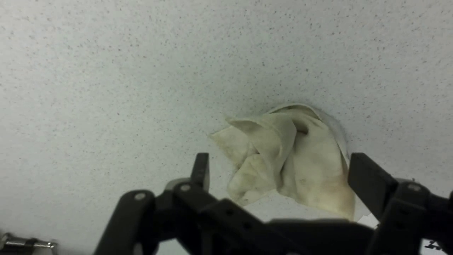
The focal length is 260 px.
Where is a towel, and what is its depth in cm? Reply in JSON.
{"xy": [282, 145], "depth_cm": 29.4}
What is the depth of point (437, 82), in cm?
29.2
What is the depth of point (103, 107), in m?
0.321
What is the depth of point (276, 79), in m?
0.296
